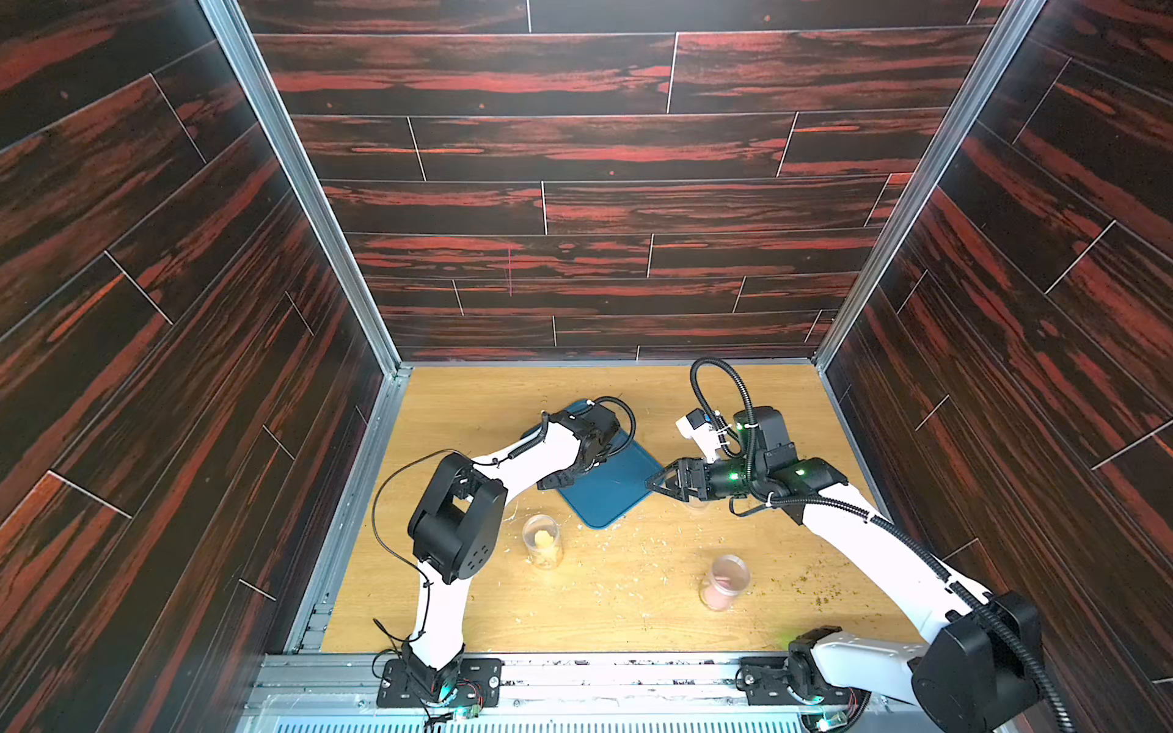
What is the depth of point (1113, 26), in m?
0.560
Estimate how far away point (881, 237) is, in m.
0.964
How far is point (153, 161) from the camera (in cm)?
57.7
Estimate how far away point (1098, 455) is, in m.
0.580
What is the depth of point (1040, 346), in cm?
65.7
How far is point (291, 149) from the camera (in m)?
0.809
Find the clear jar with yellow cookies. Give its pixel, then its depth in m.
(542, 534), 0.864 m
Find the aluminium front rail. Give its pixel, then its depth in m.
(547, 692), 0.751 m
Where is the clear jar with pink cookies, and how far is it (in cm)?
(721, 589), 75.5 cm
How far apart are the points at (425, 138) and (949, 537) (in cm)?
120.6
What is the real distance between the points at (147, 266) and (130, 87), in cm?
21.4
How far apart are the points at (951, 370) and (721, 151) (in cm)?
57.7
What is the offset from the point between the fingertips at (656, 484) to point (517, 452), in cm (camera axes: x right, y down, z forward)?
-21.2, -7.1, -17.4
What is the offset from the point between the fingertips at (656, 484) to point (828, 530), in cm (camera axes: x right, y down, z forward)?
16.9, 1.5, -23.3
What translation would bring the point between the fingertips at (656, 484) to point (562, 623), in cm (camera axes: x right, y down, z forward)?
-16.3, 26.4, 5.1
